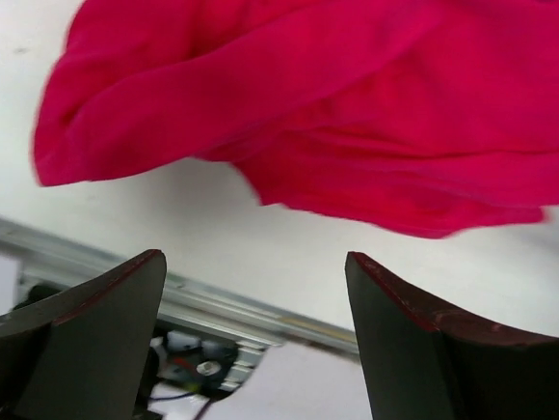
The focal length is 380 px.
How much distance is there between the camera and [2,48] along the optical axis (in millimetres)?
226

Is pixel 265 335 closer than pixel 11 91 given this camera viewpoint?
No

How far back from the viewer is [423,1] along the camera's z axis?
16.6 centimetres

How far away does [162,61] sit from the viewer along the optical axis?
20.4 cm

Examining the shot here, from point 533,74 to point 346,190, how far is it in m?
0.119

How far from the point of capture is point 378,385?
10.8cm

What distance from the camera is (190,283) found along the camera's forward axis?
1.073 ft

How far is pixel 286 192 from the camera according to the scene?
26.5 centimetres

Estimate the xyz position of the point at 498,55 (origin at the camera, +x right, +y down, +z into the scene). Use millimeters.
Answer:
(102, -72, 179)

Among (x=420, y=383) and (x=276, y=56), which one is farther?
(x=276, y=56)

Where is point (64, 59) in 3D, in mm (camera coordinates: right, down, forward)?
(-111, -78, 192)

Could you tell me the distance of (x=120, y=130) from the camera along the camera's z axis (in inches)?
7.17

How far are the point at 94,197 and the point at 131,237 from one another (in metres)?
0.042

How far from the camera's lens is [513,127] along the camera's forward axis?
19.4cm

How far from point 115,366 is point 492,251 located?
1.005 feet

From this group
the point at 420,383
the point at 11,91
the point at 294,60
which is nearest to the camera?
the point at 420,383

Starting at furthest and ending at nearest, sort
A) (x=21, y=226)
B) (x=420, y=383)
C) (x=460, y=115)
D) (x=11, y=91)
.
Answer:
(x=21, y=226), (x=11, y=91), (x=460, y=115), (x=420, y=383)

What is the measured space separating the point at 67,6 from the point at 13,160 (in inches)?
4.61

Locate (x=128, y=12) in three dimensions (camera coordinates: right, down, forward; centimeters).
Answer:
(-7.7, -10.1, 19.2)

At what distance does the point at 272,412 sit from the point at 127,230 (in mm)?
272

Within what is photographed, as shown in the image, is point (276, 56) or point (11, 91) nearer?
point (276, 56)

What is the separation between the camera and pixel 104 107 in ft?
0.601

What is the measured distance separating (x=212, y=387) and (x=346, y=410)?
0.506 ft
